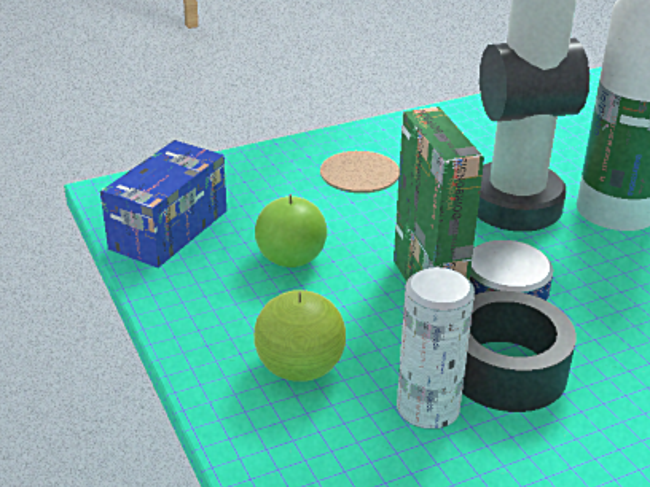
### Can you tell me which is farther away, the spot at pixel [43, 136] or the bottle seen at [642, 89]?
The spot at pixel [43, 136], by depth.

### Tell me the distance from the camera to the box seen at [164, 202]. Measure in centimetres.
Somewhere near 95.9 cm.

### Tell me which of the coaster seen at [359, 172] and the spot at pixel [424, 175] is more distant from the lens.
The coaster seen at [359, 172].

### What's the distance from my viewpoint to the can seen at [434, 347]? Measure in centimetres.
It's 74.8 cm away.

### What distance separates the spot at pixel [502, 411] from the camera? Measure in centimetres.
I'd estimate 82.3 cm.

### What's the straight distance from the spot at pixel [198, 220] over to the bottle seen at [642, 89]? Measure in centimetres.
47.5 cm or so.

